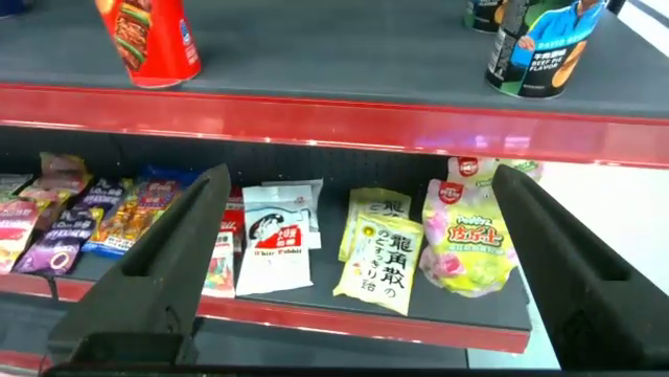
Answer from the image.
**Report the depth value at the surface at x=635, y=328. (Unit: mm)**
67 millimeters

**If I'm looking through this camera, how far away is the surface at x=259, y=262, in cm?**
63.2 centimeters

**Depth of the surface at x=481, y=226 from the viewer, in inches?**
21.0 inches

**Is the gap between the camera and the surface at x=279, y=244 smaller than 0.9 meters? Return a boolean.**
True

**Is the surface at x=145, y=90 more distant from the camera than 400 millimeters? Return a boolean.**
False

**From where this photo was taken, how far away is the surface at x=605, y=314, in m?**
0.072 meters

